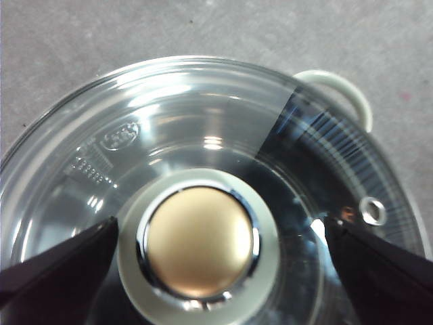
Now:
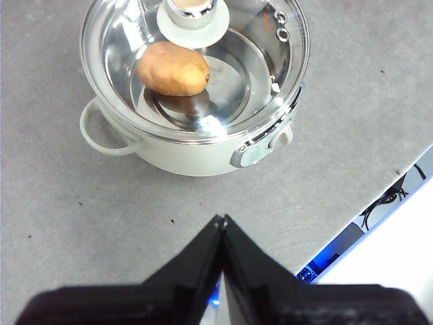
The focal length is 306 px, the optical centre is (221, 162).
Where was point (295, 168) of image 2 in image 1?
out of view
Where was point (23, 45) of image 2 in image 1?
out of view
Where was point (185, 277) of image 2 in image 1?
on the gripper
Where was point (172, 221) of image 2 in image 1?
out of view
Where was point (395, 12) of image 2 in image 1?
out of view
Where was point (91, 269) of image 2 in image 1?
out of view
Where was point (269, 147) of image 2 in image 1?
out of view
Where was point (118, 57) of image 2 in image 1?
hidden
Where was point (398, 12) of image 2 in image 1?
out of view
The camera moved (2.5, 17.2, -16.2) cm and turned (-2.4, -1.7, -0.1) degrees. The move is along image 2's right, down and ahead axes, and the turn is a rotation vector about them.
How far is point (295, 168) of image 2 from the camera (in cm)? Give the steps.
Same point in image 1: out of view, so can't triangulate
Estimated depth ≈ 44.0 cm
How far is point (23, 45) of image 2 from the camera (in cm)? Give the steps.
Same point in image 1: out of view, so can't triangulate
Estimated depth ≈ 48.8 cm
